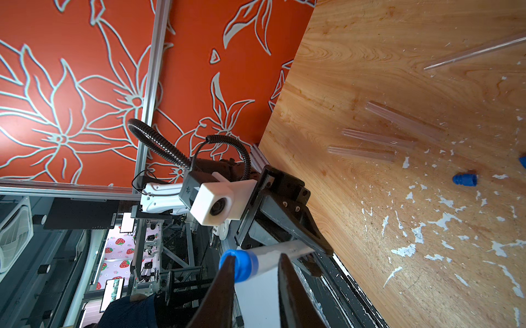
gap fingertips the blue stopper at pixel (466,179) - 12.9 in.
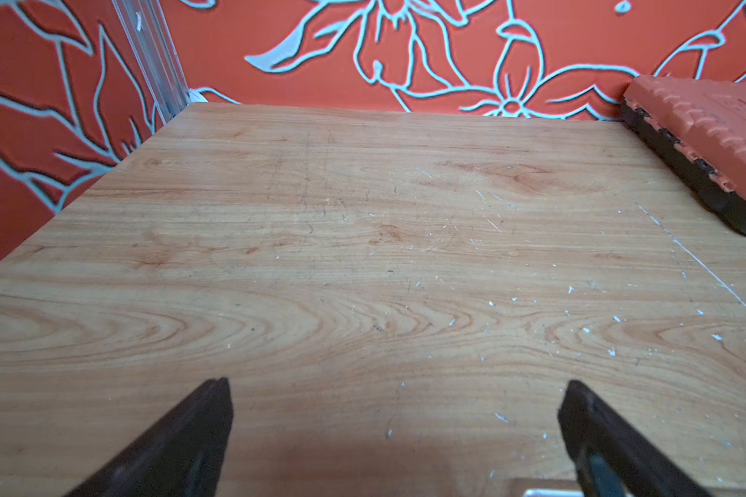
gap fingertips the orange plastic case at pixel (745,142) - 16.0 in.
